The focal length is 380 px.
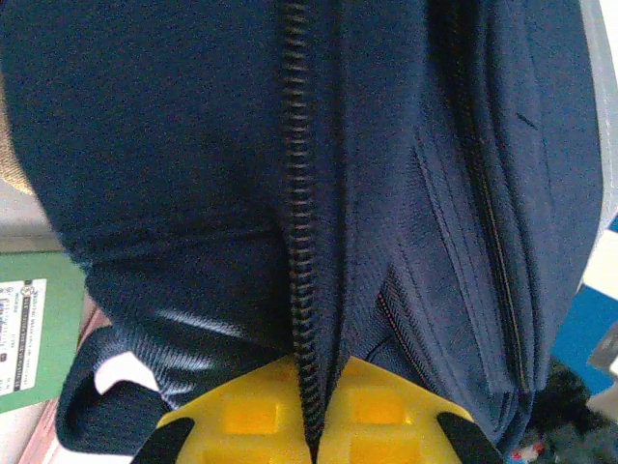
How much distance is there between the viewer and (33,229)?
0.171 m

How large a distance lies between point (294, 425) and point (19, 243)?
16.4 centimetres

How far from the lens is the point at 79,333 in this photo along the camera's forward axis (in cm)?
19.8

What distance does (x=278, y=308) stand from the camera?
84 mm

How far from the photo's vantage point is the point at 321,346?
0.253 feet

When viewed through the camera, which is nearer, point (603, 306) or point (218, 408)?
point (218, 408)

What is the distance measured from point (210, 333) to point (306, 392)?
28mm

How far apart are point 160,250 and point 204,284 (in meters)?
0.012

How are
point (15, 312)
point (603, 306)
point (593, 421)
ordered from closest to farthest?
point (15, 312) < point (593, 421) < point (603, 306)

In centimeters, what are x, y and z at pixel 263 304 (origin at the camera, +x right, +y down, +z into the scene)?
(-1.0, 1.6, 8.4)

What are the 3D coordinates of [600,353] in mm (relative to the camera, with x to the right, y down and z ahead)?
(222, 93, 287)

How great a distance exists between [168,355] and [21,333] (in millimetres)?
139

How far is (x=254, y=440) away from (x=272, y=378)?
1.8cm

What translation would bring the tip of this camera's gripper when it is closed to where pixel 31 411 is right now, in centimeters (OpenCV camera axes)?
(-16.0, 6.8, 12.1)

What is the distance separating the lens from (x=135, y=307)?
8.4 centimetres

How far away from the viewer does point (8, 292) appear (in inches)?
6.53

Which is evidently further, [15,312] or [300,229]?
[15,312]

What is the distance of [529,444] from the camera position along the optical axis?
0.825 feet

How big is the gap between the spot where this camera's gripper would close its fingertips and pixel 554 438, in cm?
24.2

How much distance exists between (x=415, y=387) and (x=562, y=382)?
26.3 cm

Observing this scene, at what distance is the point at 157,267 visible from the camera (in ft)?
0.271

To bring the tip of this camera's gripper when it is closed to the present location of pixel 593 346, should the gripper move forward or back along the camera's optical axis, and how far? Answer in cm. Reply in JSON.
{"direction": "forward", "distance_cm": 56.1}

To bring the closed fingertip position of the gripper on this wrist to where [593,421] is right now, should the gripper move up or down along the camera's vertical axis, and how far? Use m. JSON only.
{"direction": "down", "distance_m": 0.088}

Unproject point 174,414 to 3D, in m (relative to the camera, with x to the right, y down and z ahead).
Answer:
(-0.024, 0.032, 0.066)

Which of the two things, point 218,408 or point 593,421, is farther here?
point 593,421

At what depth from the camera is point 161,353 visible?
8.7 cm

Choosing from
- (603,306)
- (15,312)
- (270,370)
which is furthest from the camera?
(603,306)
